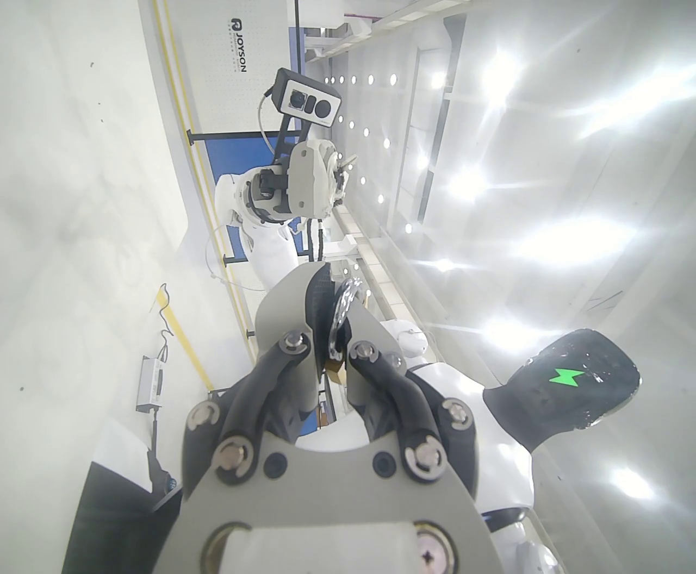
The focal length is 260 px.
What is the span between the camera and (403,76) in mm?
4829

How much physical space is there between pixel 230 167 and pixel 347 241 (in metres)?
4.37

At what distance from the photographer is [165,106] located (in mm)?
2124

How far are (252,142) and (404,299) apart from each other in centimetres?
472.2

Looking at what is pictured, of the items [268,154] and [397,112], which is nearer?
[268,154]

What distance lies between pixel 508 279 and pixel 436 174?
230.6 centimetres

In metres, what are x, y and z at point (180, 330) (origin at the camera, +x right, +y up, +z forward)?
(-1.194, -0.334, 1.942)

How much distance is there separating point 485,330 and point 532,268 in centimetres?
146.5

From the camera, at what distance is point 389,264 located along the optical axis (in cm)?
655.6

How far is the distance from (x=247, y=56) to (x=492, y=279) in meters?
4.59

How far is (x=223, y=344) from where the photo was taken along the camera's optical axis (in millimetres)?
3052

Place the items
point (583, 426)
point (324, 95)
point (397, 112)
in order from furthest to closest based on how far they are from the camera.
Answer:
1. point (397, 112)
2. point (583, 426)
3. point (324, 95)

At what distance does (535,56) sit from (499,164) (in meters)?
1.39

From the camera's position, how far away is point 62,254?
234 millimetres

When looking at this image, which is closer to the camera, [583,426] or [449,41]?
[583,426]

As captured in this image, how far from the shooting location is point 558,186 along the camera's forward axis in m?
3.33

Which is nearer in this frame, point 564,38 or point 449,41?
point 564,38

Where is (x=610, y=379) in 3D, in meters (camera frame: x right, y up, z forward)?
(0.499, -0.170, 0.438)

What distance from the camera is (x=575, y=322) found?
11.643 feet

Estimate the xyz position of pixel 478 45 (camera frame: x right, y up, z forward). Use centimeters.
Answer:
(209.5, 360.9, 361.0)

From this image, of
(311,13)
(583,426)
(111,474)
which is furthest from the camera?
(311,13)

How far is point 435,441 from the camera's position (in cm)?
6.5

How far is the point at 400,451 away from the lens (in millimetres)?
63
